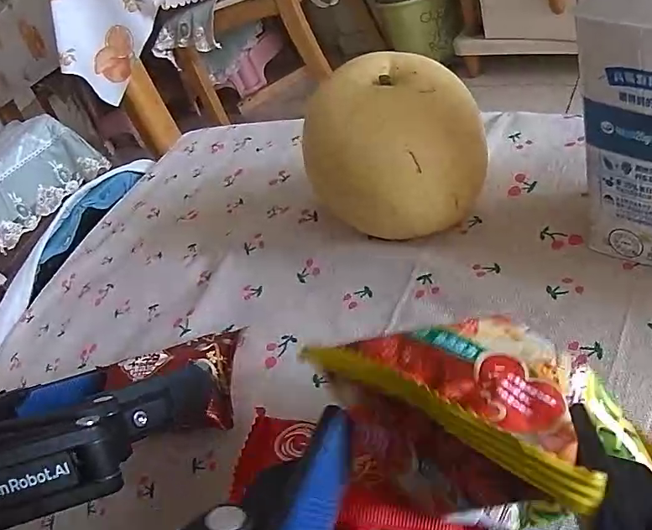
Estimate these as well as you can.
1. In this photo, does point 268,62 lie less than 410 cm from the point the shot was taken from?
Yes.
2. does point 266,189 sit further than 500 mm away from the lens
No.
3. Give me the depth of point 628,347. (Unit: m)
0.150
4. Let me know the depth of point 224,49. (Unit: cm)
152.1
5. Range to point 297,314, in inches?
9.0
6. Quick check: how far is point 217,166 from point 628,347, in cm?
30.8
